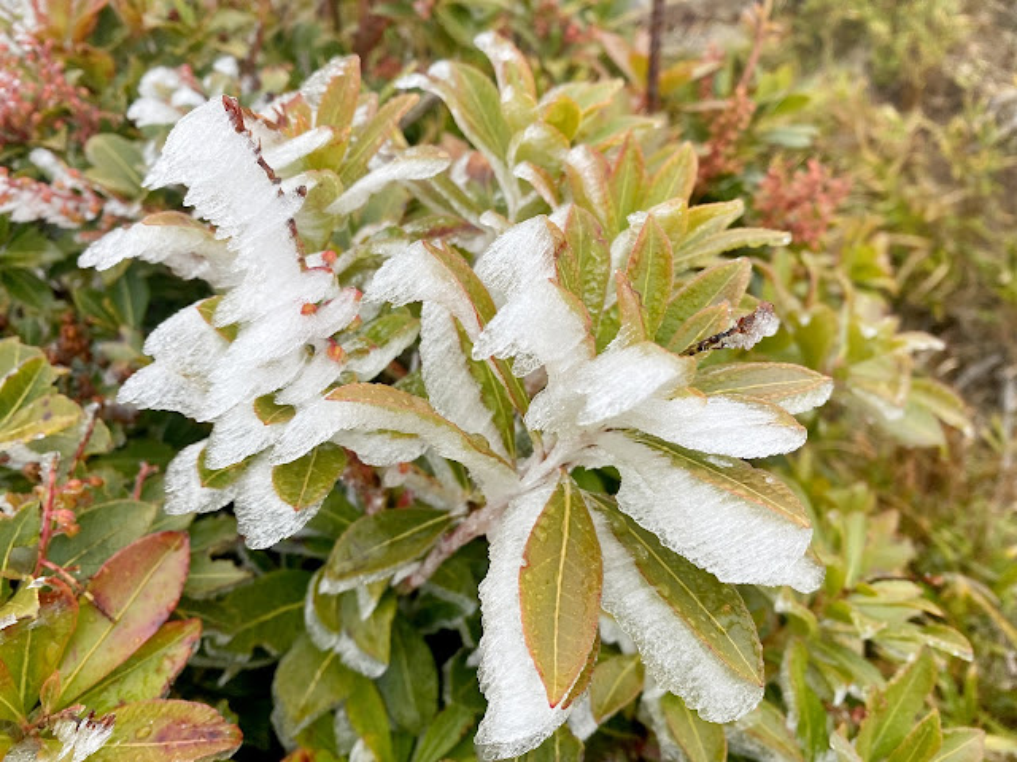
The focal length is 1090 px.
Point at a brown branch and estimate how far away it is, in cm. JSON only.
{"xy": [455, 543], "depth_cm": 35.3}
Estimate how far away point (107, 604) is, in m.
0.322
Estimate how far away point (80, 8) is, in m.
0.466
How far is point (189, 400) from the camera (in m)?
0.320
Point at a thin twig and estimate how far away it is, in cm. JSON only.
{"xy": [48, 515], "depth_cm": 31.4}
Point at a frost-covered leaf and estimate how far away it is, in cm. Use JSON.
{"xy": [391, 419], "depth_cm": 28.6}
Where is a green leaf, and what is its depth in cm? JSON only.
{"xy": [561, 591], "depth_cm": 28.0}
